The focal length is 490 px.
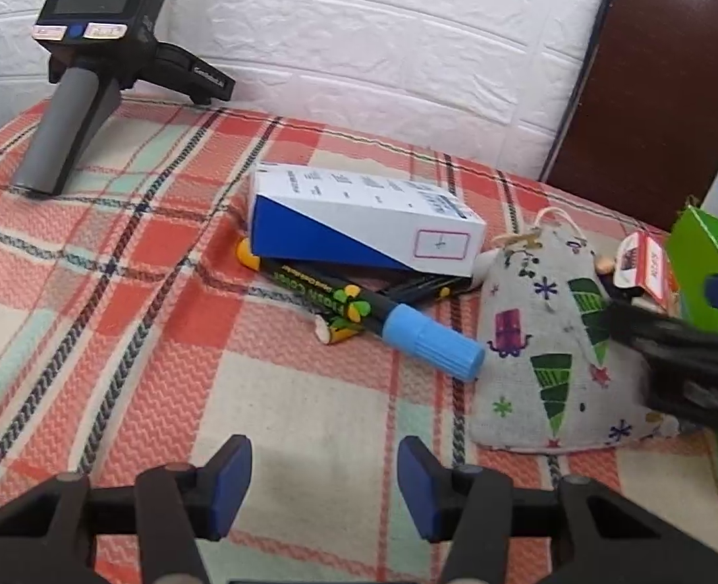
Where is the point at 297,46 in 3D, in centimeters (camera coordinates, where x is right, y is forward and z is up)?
(-5.0, 38.9, 21.4)

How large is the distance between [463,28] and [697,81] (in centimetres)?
21.9

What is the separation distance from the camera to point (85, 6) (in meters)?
0.253

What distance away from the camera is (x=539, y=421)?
200mm

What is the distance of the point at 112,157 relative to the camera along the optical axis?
31.0 centimetres

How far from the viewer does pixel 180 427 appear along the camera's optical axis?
18.0 centimetres

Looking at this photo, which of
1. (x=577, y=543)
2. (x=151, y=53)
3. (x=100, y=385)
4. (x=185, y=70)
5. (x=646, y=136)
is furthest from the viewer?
(x=646, y=136)

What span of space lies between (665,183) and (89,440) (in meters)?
0.499

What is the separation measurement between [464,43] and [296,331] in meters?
0.296

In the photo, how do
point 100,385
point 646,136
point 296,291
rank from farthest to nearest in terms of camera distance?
point 646,136 → point 296,291 → point 100,385

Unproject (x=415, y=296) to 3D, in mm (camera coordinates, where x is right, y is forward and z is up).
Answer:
(29, 248, -2)

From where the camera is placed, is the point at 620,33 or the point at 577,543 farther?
the point at 620,33

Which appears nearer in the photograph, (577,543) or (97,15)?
(577,543)

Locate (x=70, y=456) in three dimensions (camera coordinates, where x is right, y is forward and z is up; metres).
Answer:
(-0.109, 0.156, -0.061)

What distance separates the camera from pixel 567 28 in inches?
13.81

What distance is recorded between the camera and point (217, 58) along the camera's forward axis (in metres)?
0.397

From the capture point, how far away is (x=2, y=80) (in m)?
0.397

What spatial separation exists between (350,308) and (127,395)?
0.333 ft

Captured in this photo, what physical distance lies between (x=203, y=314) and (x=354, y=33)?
28.5cm

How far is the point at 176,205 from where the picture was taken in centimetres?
27.9

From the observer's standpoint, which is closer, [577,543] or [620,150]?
[577,543]

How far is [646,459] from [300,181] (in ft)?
0.744

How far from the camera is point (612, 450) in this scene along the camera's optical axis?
215 mm
